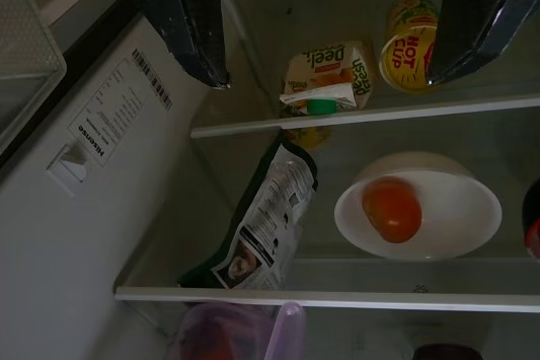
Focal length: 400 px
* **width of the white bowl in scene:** 163 mm.
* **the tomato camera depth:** 419 mm.
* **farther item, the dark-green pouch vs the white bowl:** The white bowl.
